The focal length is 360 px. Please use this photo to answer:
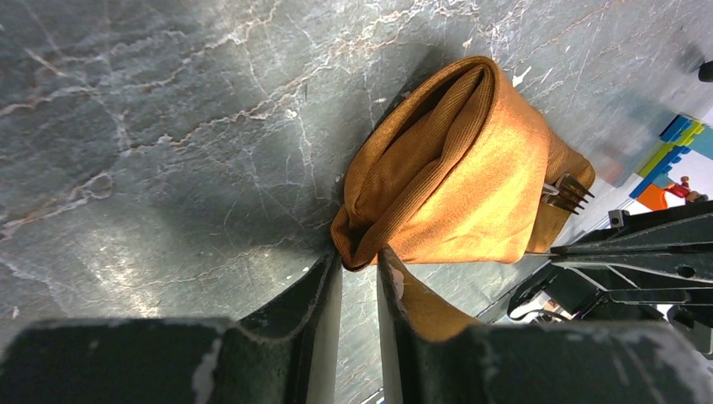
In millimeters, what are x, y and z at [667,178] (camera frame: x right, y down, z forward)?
(435, -35, 513)

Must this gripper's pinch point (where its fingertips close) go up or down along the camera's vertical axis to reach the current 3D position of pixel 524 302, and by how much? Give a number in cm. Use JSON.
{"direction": "down", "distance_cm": 13.2}

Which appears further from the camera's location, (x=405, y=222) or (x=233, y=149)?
(x=405, y=222)

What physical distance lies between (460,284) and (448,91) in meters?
0.231

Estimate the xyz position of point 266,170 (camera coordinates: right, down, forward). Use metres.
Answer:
(-0.027, -0.009, 0.101)

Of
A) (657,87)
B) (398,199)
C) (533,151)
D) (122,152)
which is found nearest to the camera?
(122,152)

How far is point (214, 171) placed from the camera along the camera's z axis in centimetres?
9.1

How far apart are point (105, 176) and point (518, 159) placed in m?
0.134

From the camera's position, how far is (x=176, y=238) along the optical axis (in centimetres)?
9.7

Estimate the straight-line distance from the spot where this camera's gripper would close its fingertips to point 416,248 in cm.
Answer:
2.5

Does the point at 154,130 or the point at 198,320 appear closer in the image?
the point at 198,320

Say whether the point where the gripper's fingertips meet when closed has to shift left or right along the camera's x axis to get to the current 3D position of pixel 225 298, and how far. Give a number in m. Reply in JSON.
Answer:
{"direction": "left", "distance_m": 0.046}

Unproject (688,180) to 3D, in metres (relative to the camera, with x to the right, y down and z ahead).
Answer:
(0.466, -0.033, 0.514)

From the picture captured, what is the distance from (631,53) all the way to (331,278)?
21.9 centimetres

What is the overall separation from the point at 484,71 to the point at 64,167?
4.18 inches

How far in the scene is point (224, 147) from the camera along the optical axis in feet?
0.290

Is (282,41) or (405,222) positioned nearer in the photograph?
(282,41)

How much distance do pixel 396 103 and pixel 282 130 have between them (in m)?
0.040

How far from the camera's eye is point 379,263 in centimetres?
13.1

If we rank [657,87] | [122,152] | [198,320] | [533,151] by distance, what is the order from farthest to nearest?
[657,87] > [533,151] > [122,152] > [198,320]

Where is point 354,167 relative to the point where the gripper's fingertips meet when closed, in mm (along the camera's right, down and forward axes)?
(-1, -30, -29)

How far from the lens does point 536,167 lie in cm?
16.0

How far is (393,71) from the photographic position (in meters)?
0.106

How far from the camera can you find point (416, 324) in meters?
0.069

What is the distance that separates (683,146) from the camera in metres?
0.489

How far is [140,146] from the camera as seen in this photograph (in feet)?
0.249

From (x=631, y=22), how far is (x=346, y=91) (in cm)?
17.3
